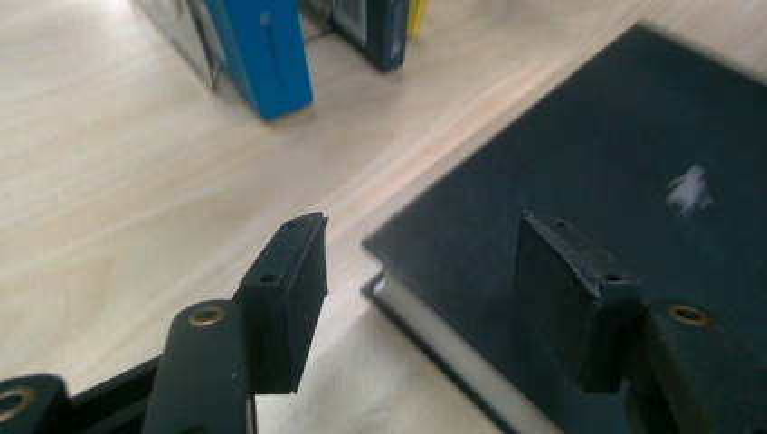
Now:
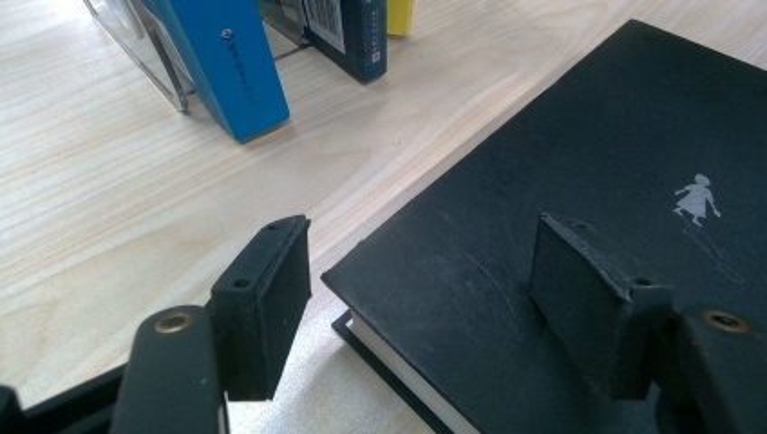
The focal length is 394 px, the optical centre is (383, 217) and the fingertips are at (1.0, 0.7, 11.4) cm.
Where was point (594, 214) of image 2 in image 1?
[597, 199]
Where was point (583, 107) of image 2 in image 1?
[592, 101]
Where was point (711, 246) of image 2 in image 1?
[696, 234]
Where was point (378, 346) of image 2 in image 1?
[409, 303]
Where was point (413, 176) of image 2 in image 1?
[431, 159]
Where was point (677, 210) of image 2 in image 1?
[671, 198]
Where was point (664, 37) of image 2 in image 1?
[668, 39]
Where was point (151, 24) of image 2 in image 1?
[193, 2]
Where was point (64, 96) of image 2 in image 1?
[101, 69]
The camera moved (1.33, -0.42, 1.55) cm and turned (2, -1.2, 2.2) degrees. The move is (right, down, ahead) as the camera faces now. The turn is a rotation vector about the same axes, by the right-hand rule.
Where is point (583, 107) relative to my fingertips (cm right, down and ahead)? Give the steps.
Same point in image 1: (592, 101)
Lens distortion: small
Corrected for the turn = (592, 101) rotated by (-2, 1.2, -2.2) degrees = (596, 107)
Disparity in x = 596 - 583 = 13 px
Pixels from centre = 596 - 383 = 213 px
Depth = (focal length * move right - pixels from centre * move ahead) / disparity = (394 * 1.33 - 213 * 1.55) / 13 = (524.02 - 330.15) / 13 = 193.87 / 13 = 14.9 cm
Right of the camera = (x - centre x) * depth / focal length = (583 - 383) * 14.9 / 394 = 7.6 cm
Down from the camera = (y - centre y) * depth / focal length = (107 - 217) * 14.9 / 394 = -4.2 cm
From the fingertips = (right, down, depth) - fingertips = (7.6, -4.2, 14.9) - (1.0, 0.7, 11.4) = (6.6, -4.9, 3.5) cm
Between the fingers? no
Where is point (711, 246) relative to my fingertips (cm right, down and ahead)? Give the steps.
Same point in image 1: (696, 234)
Lens distortion: small, but the point shifts too little to triangulate reliably
Depth by eye ~ 12.2 cm
Right of the camera = (x - centre x) * depth / focal length = (711 - 383) * 12.2 / 394 = 10.2 cm
Down from the camera = (y - centre y) * depth / focal length = (246 - 217) * 12.2 / 394 = 0.9 cm
From the fingertips = (right, down, depth) - fingertips = (10.2, 0.9, 12.2) - (1.0, 0.7, 11.4) = (9.2, 0.2, 0.8) cm
Between the fingers? no
